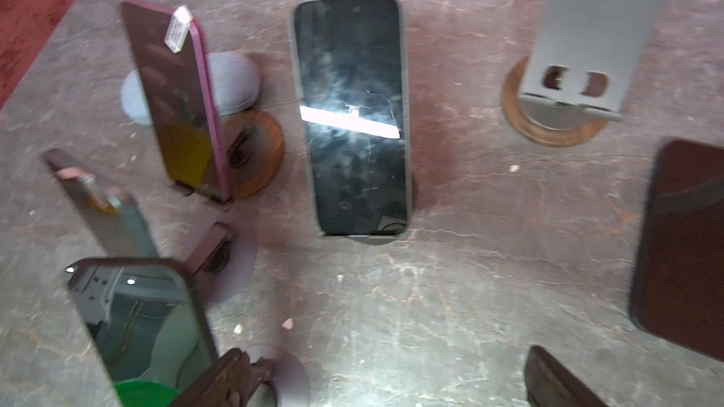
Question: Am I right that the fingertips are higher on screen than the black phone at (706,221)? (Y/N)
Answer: N.

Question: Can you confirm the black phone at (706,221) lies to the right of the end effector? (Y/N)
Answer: Y

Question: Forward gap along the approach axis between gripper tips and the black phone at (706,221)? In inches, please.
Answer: Depth-wise, along the approach, the black phone at (706,221) lies in front of the fingers by 5.1 in.

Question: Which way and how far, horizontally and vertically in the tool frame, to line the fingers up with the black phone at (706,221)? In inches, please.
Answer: The sideways and vertical offset from the gripper's axis to the black phone at (706,221) is 9.8 in to the right and 1.2 in down.

